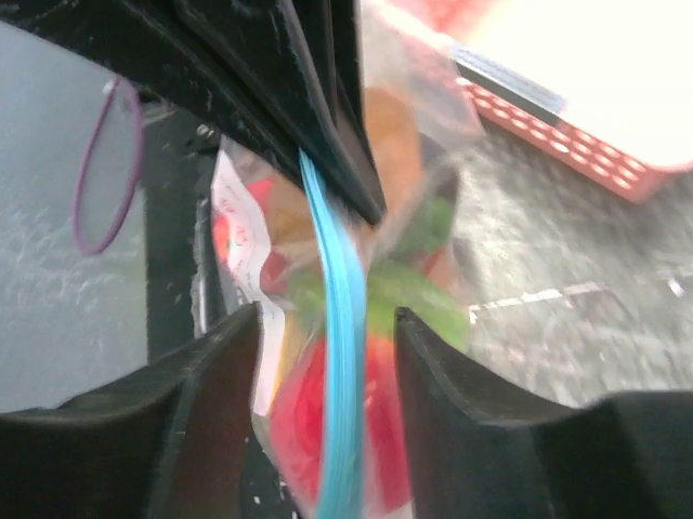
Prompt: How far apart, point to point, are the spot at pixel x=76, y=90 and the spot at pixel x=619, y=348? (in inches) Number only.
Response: 21.3

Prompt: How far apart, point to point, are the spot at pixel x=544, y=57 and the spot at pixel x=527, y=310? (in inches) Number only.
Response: 7.2

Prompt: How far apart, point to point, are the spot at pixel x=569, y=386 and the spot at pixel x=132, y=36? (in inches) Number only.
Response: 11.5

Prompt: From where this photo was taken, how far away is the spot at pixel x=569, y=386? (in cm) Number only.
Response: 28.7

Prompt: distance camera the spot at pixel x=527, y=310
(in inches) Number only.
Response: 12.0

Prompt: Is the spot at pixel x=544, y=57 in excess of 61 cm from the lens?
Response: No

